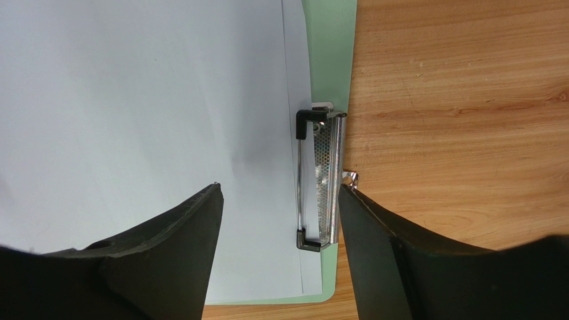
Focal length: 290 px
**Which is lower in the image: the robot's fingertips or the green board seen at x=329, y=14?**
the robot's fingertips

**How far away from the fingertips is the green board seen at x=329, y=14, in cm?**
9.0

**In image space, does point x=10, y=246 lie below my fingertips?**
yes

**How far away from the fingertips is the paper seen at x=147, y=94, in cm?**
8.6

